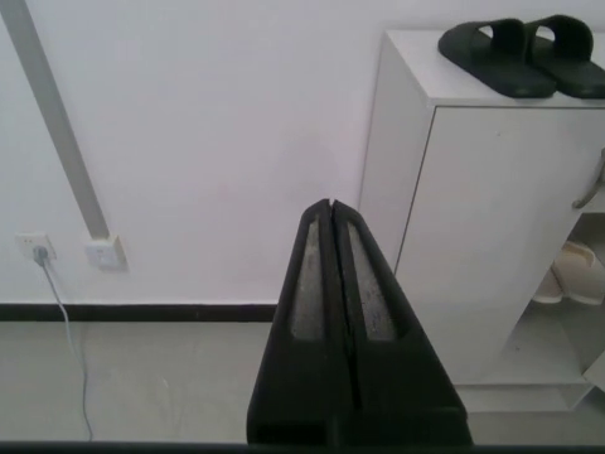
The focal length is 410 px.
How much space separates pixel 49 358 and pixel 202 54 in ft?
2.662

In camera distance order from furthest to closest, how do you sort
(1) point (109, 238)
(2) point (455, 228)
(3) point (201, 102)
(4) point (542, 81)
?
(1) point (109, 238) → (3) point (201, 102) → (2) point (455, 228) → (4) point (542, 81)

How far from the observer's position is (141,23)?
625 mm

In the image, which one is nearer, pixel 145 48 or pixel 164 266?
pixel 145 48

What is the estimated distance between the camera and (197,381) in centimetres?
95.6

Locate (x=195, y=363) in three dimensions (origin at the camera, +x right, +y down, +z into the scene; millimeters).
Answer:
(-261, 332, 984)

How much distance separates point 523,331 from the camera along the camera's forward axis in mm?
936

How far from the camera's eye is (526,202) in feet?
1.744

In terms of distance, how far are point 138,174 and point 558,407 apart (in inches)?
43.21

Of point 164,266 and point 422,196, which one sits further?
point 164,266

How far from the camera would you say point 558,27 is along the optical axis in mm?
512

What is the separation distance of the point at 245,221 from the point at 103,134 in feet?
1.029

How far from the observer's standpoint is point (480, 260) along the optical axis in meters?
0.599

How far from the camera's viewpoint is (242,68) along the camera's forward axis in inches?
26.63

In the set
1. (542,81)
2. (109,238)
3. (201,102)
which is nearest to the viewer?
(542,81)

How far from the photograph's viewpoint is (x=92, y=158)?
759 mm

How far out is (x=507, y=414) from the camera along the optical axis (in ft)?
3.155

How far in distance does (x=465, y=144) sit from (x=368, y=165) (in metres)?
0.287

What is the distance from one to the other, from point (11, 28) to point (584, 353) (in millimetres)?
1202

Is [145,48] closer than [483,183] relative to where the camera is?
No

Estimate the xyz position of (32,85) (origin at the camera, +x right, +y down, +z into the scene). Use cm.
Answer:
(-44.4, -23.2, 65.8)

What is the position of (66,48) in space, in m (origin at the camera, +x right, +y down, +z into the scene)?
(-0.376, -0.283, 0.640)

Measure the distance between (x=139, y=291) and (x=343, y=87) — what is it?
26.74 inches
